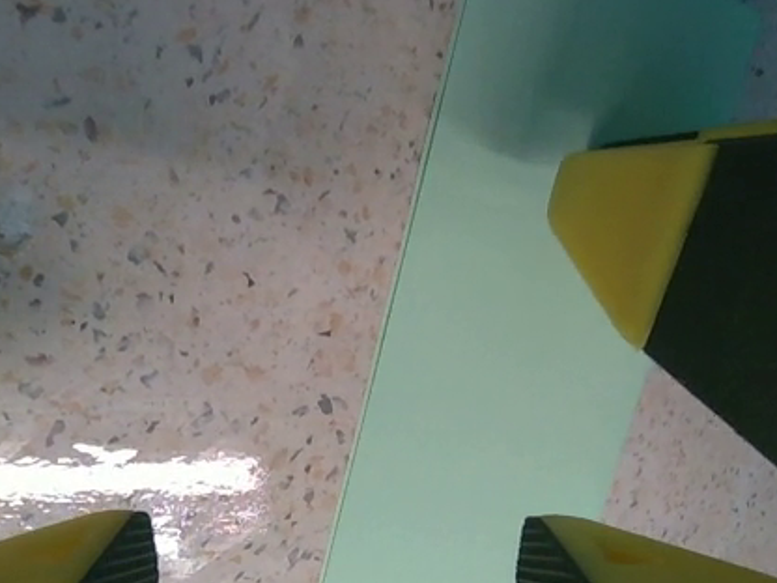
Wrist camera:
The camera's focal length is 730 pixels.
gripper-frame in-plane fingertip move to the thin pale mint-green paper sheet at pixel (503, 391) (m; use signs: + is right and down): (0.04, 0.03)
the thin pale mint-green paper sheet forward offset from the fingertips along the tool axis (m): 0.08
